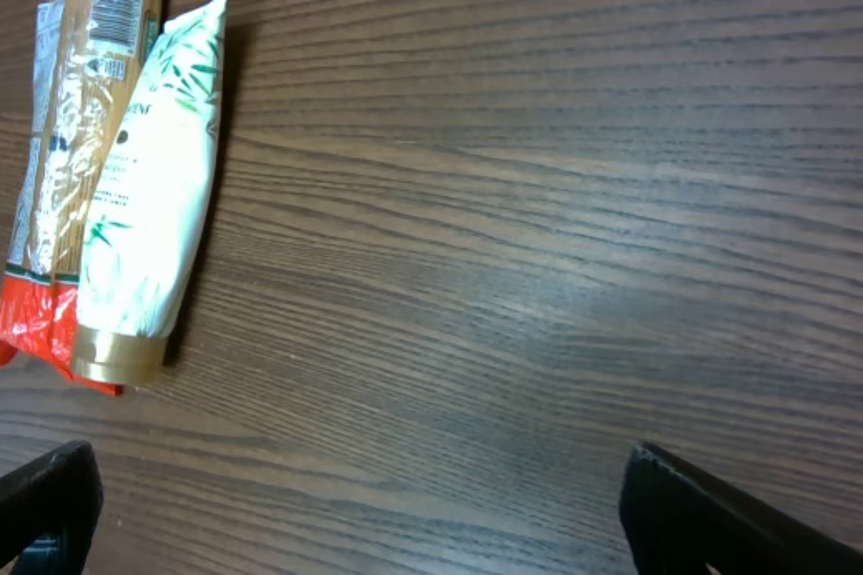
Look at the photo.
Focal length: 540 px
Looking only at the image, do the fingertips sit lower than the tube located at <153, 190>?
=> Yes
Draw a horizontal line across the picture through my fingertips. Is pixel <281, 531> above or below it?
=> Below
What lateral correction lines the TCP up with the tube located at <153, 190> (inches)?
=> 4.3 in to the left
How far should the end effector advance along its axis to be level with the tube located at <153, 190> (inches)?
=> Approx. 8.1 in
